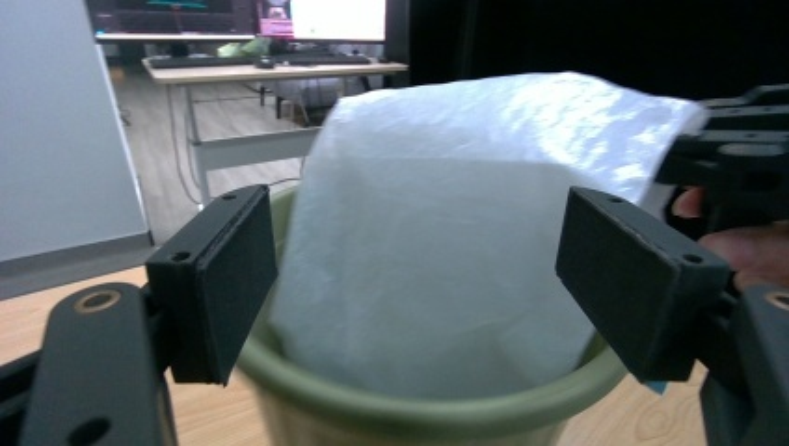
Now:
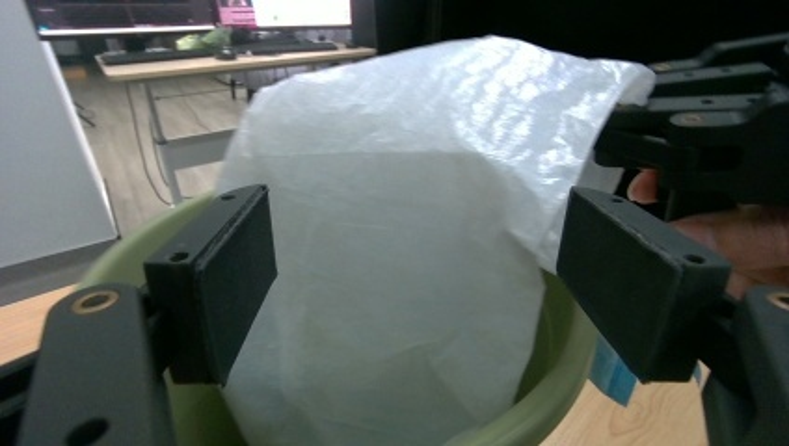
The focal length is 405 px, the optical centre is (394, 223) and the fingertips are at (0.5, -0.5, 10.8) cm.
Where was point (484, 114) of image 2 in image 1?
[565, 134]
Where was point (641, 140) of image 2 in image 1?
[692, 164]
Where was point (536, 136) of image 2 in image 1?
[610, 155]
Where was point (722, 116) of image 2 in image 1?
[762, 148]
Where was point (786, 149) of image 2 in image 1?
out of view
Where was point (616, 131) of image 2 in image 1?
[673, 155]
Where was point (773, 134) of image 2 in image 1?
out of view
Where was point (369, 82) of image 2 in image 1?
[458, 102]
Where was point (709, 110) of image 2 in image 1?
[752, 142]
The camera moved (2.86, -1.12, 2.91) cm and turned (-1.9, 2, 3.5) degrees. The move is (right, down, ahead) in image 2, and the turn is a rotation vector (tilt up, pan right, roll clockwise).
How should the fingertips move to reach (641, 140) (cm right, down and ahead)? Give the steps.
Match in image 1: (692, 164)
Lens distortion: small
With the camera's turn undone = (692, 164) rotated by (1.9, -2, -3.5) degrees = (668, 134)
Parallax in x = 668 − 641 = 27 px
Pixels from centre = 668 − 394 = 274 px
Depth = (focal length × move right − pixels from centre × move ahead) / parallax = (405 × 2.86 − 274 × 2.91) / 27 = (1158.3 − 797.34) / 27 = 360.96 / 27 = 13.4 cm
Right of the camera = (x − centre x) × depth / focal length = (641 − 394) × 13.4 / 405 = 8.2 cm
Down from the camera = (y − centre y) × depth / focal length = (140 − 223) × 13.4 / 405 = -2.7 cm
From the fingertips = (right, down, depth) − fingertips = (8.2, -2.7, 13.4) − (0.5, -0.5, 10.8) = (7.7, -2.2, 2.6) cm
If I closed now, would that point be between the fingertips? no
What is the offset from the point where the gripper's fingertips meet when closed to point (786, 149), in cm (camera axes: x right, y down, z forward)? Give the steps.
Match in image 1: out of view, so can't triangulate
Depth ≈ 10.7 cm
Right of the camera = (x − centre x) × depth / focal length = (786 − 394) × 10.7 / 405 = 10.4 cm
Down from the camera = (y − centre y) × depth / focal length = (149 − 223) × 10.7 / 405 = -2.0 cm
From the fingertips = (right, down, depth) − fingertips = (10.4, -2.0, 10.7) − (0.5, -0.5, 10.8) = (9.9, -1.5, -0.1) cm
If I closed now, would that point be between the fingertips? no
